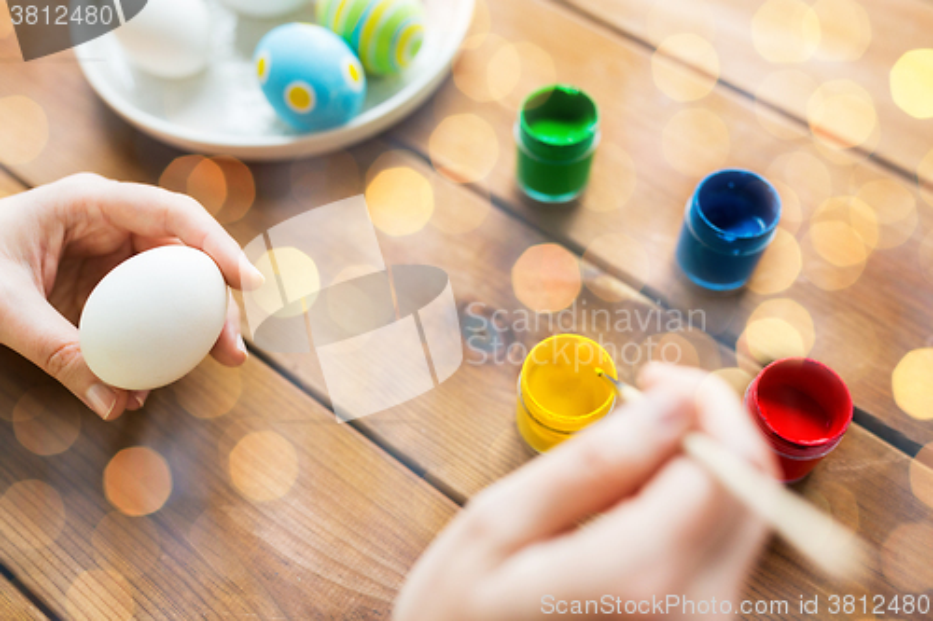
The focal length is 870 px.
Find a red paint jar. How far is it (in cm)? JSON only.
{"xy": [799, 413], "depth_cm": 28.8}
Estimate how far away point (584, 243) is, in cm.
33.8
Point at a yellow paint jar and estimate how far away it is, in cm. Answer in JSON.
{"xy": [562, 390], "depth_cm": 29.9}
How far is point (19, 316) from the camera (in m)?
0.276
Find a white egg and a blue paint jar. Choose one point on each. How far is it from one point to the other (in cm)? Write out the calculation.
White egg: at (153, 317), depth ≈ 26.2 cm
Blue paint jar: at (728, 228), depth ≈ 32.4 cm
Gap across the image ≈ 19.5 cm
Depth gap = 32.4 - 26.2 = 6.2 cm
Total distance = sqrt(gap across the image^2 + depth gap^2) = sqrt(19.5^2 + 6.2^2) = 20.5 cm
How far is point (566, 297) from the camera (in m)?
0.328
